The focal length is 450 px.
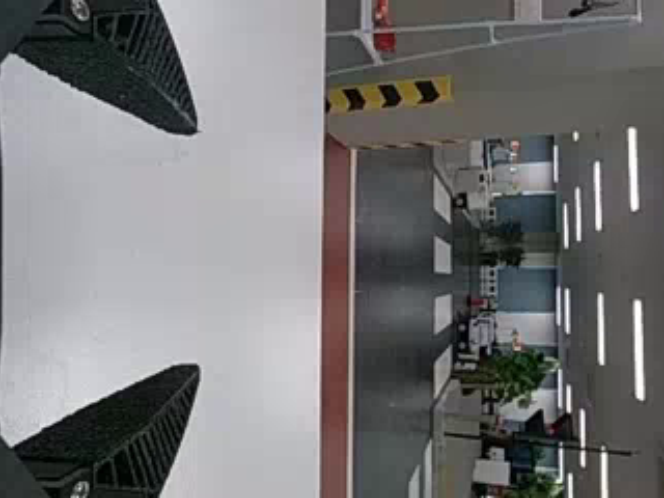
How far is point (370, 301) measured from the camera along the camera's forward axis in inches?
144.49

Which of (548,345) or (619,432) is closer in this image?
(619,432)

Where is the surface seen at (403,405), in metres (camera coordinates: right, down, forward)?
(0.754, 1.642, 4.667)

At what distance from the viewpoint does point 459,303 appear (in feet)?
30.620

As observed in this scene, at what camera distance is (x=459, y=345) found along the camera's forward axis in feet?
30.551

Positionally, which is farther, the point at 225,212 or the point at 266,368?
the point at 266,368

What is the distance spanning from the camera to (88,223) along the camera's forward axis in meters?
0.304

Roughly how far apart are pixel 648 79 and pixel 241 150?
2169mm

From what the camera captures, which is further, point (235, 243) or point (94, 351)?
point (235, 243)

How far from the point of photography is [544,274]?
381.69 inches

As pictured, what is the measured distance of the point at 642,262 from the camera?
5445mm

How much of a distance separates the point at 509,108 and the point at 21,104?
2.401 m

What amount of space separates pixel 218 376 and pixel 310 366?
198 mm

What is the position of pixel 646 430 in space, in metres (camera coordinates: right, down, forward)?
(3.949, 2.293, 5.261)

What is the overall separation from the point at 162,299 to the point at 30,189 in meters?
0.125

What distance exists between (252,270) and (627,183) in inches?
283.90

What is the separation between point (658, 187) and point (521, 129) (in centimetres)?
341.4

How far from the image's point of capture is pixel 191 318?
1.294 feet

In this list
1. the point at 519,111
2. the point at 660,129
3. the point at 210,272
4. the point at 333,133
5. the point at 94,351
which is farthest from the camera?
the point at 660,129

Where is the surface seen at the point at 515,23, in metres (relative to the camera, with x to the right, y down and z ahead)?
(0.754, -0.927, 1.770)

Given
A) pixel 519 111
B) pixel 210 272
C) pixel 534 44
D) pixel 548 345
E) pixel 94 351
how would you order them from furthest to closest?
pixel 548 345, pixel 519 111, pixel 534 44, pixel 210 272, pixel 94 351

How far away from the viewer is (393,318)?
4.360 metres

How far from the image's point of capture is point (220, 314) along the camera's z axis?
43.1 centimetres
